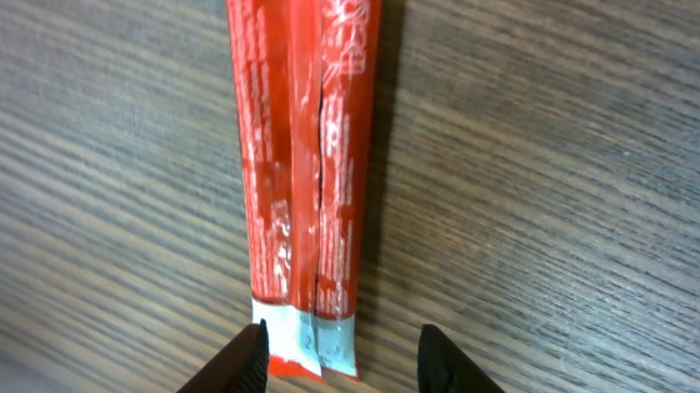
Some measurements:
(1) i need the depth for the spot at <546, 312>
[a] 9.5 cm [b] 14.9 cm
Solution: a
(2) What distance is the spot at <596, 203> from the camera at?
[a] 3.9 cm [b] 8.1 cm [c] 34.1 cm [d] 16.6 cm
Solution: b
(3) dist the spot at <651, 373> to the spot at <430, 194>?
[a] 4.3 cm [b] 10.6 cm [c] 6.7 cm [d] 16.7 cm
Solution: c
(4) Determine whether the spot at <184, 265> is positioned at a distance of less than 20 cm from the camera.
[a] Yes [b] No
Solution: a
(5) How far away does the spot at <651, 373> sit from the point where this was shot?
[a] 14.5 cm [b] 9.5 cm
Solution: b
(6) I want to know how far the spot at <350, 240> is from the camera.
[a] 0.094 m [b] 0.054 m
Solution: a
